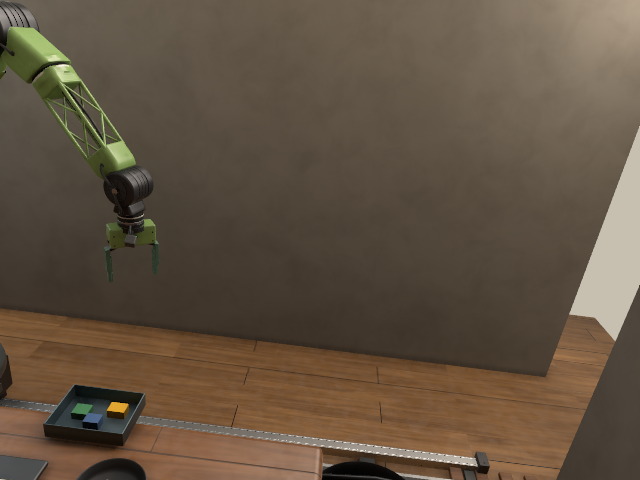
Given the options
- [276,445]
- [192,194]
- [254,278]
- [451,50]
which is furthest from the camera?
[254,278]

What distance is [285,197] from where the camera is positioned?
2.23m

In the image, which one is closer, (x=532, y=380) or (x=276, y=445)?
(x=276, y=445)

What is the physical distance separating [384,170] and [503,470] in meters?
1.33

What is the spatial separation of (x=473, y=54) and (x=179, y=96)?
123.2 centimetres

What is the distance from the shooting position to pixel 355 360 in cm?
249.6

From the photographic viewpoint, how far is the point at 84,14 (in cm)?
196.9

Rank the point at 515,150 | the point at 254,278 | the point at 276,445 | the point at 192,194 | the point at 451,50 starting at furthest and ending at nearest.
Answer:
1. the point at 254,278
2. the point at 192,194
3. the point at 515,150
4. the point at 451,50
5. the point at 276,445

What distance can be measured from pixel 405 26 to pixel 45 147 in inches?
65.34

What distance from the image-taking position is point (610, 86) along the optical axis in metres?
1.98

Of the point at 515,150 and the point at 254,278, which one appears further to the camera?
the point at 254,278

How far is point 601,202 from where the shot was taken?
85.34 inches

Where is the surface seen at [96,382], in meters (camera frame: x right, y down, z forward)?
(-0.984, 0.627, 2.139)

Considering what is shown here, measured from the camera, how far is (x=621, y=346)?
5.332 feet

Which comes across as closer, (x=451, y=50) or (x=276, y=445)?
(x=276, y=445)

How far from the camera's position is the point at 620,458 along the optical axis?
61.42 inches

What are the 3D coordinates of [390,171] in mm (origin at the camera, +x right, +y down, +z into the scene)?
(313, -305, 2161)

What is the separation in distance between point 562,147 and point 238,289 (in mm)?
1624

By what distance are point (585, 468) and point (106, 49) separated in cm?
245.8

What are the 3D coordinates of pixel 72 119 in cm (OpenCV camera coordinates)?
(-109.0, -53.1, 214.1)

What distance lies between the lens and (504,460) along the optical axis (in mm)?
2000

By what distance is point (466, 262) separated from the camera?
231.6 cm

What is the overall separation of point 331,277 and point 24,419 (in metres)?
1.54
